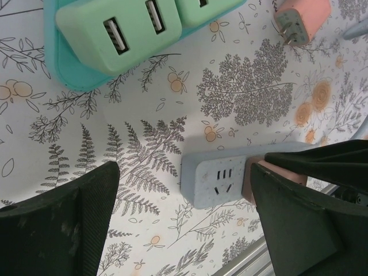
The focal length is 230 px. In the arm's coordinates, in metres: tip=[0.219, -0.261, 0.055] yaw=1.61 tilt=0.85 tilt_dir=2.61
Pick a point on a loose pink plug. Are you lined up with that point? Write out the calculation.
Loose pink plug: pixel (302, 19)
Going straight down, the gripper lands at: (155, 152)
Error right in the picture ~ 0.135 m
Error up in the picture ~ 0.115 m
Picture right, in the arm's axes = (cos(yaw), sin(yaw)) = (cos(1.61), sin(1.61)) = (-0.039, 0.999)
Picture up, in the arm's axes = (-sin(yaw), cos(yaw)) = (-0.999, -0.039)
Move = error right * picture right + error up * picture up = 0.135 * (-0.039, 0.999) + 0.115 * (-0.999, -0.039) = (-0.120, 0.130) m
New position = tip + move = (0.219, -0.261) + (-0.120, 0.130) = (0.099, -0.131) m
Length of the move = sqrt((-0.120)**2 + 0.130**2) = 0.177 m
Lined up (within 0.02 m)? 0.177 >= 0.02, so no
